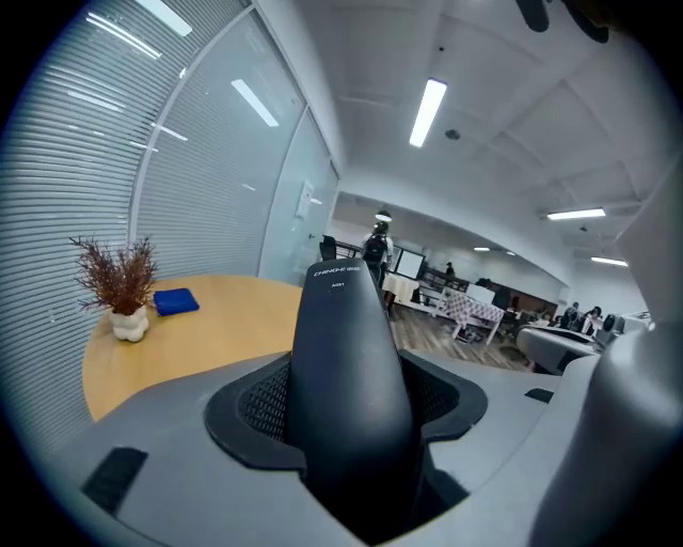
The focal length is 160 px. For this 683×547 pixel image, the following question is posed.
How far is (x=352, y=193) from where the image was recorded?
10.498 ft

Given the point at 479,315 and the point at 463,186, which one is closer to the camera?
the point at 479,315

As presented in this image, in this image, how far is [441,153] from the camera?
2.670 m

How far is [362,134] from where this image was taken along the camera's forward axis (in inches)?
111.58

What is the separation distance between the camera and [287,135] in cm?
113.6

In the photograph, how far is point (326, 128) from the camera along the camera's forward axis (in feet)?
5.517

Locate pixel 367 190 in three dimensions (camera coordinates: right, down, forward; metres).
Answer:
(0.496, -1.704, 3.149)

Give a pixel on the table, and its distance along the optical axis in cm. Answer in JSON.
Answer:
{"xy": [202, 331], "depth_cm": 37.0}

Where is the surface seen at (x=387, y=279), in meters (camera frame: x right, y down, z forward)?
(0.679, 0.113, 2.441)

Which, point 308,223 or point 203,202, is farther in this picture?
point 308,223

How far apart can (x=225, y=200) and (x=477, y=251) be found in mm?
6120

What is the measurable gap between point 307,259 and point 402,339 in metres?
1.951

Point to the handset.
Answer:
(348, 374)

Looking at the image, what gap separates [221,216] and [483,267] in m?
6.398

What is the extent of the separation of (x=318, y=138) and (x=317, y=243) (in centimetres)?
172.6

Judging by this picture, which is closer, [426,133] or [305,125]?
[305,125]

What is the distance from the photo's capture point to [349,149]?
2.842 meters

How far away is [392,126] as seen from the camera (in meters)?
2.372

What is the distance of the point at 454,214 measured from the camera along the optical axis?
2.976 metres
